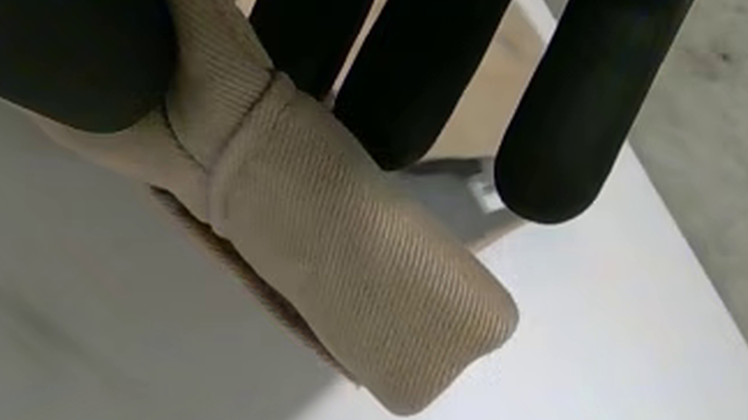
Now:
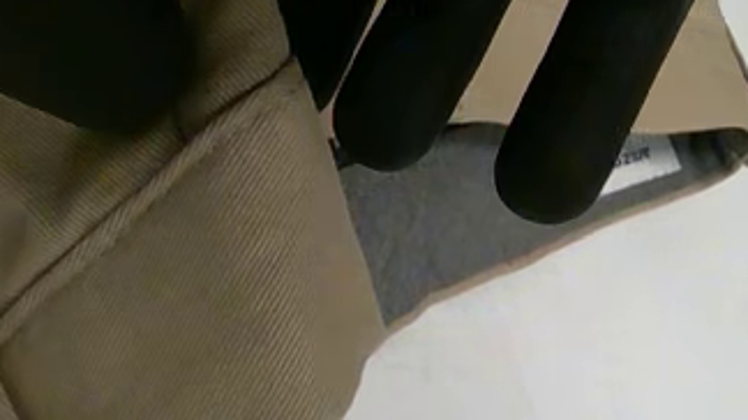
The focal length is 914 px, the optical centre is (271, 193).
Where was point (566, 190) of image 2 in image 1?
on the gripper
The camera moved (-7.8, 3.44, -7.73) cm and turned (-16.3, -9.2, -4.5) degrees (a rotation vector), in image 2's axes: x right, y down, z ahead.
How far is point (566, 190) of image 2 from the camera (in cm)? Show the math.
Match in image 1: it moves with the camera, so can't triangulate
Depth ≈ 12.6 cm
